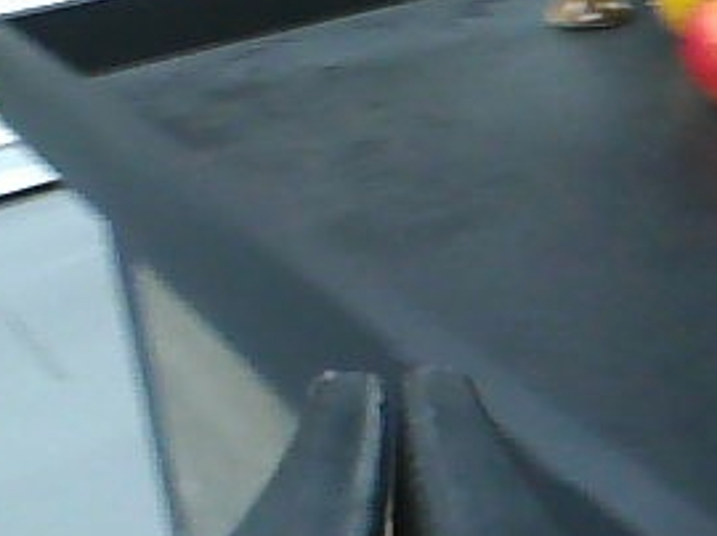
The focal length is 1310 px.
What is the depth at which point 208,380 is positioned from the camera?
1147 millimetres

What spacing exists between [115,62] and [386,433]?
1203mm

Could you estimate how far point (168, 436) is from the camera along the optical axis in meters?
1.333

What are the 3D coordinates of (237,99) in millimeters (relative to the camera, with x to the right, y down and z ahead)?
(-107, -148, 1147)

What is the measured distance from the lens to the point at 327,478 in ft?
0.319

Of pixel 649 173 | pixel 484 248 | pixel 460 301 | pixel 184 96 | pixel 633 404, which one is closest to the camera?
pixel 633 404

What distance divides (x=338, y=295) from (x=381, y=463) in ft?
1.763

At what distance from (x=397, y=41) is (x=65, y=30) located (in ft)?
1.038

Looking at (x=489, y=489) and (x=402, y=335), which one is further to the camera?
(x=402, y=335)

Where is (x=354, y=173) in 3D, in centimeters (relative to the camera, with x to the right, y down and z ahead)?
(-0.4, -6.9, 96.4)

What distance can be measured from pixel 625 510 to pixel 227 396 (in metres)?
0.668

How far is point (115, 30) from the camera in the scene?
1.264m

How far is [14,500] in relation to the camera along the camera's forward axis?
72.51 inches

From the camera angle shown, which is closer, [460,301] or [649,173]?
[460,301]

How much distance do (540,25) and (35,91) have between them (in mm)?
486

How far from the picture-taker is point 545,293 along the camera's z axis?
2.511 ft

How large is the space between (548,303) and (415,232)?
133 millimetres

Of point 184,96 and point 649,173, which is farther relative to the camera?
point 184,96

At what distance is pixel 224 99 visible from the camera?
1151 mm

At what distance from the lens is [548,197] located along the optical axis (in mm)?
888

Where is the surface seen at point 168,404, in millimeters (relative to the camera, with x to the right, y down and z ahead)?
(-184, 132, 1298)

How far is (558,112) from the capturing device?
1032mm

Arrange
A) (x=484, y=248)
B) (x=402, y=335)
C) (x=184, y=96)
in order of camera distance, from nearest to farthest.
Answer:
(x=402, y=335), (x=484, y=248), (x=184, y=96)
